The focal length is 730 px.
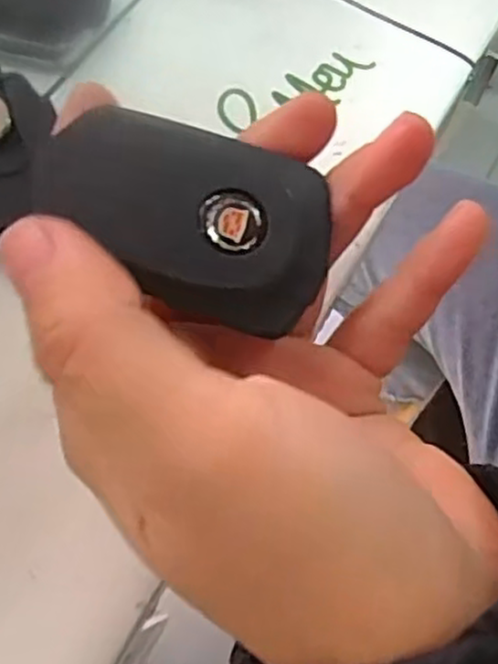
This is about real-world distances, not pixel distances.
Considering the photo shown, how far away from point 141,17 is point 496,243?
0.969 feet

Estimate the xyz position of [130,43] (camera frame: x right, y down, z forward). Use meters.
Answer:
(-0.036, -0.090, 0.223)

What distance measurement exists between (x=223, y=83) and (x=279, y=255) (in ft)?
0.33

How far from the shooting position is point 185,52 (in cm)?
22.5

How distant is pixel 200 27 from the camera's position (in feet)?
0.74

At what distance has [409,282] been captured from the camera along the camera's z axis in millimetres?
153

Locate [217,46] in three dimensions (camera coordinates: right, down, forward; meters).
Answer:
(-0.010, -0.092, 0.226)

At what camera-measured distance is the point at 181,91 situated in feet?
0.72

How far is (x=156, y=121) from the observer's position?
147 millimetres

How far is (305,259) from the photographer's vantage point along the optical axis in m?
0.15

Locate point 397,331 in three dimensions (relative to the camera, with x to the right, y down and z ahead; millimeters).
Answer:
(33, -1, 158)

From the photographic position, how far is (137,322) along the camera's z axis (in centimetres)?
11.5

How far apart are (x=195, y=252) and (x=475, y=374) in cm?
34.0

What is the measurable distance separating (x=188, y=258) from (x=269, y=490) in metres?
0.05

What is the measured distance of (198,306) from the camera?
0.14 m

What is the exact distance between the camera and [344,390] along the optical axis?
15.8 centimetres

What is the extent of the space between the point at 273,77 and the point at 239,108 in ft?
0.05
